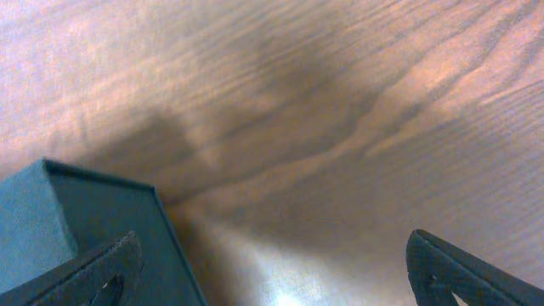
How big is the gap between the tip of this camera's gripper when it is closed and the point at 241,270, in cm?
7.4

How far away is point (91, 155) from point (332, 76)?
17.0cm

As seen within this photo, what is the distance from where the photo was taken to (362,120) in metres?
0.171

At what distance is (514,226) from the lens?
0.488ft

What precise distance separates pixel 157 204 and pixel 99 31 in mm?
144

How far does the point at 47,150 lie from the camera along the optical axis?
0.626ft

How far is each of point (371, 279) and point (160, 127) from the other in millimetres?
160

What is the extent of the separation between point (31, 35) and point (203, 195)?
0.195 m

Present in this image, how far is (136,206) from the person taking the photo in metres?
0.151

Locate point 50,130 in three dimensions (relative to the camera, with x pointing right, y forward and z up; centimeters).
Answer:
(-15.6, 19.4, 1.5)

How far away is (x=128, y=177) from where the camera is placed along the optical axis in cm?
17.9

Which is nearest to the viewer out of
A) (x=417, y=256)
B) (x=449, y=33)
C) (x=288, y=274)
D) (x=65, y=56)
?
(x=417, y=256)

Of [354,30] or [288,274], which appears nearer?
[288,274]

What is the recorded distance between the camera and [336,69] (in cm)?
18.1

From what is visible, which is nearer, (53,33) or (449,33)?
(449,33)

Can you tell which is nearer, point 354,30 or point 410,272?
point 410,272

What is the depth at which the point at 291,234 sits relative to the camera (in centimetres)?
16.0

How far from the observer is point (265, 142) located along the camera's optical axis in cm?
17.5

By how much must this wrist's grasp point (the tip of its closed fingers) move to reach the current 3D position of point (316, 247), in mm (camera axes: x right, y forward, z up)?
(27, 62, -20)

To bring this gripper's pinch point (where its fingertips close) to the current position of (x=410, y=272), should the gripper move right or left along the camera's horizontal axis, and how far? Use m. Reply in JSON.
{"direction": "right", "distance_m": 0.046}

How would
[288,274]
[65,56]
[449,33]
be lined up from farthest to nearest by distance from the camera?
[65,56]
[449,33]
[288,274]

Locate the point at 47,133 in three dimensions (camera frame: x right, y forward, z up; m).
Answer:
(-0.158, 0.194, 0.013)

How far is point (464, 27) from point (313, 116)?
116 millimetres

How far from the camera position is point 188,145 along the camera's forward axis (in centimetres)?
18.0

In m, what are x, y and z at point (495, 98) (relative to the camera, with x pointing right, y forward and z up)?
(0.137, 0.165, 0.032)

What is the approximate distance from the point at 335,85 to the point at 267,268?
120mm

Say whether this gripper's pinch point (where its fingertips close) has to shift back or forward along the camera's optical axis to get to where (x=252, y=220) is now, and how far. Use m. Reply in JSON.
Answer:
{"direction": "forward", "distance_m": 0.070}
